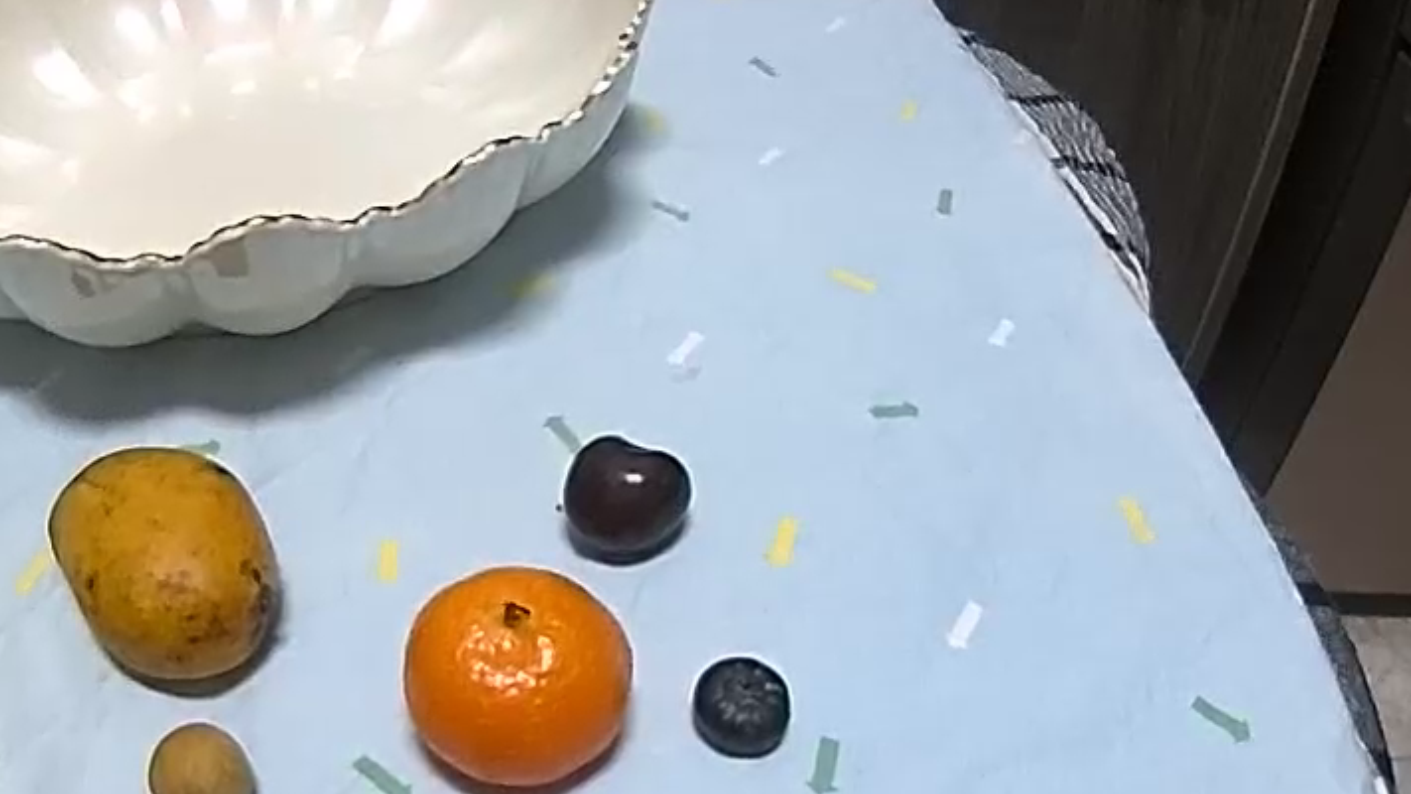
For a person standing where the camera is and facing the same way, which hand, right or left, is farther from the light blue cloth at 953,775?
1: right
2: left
2
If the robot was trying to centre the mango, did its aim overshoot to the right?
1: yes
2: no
1
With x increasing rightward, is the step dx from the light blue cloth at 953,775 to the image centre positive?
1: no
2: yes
1
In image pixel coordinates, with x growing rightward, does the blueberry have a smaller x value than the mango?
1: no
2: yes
1
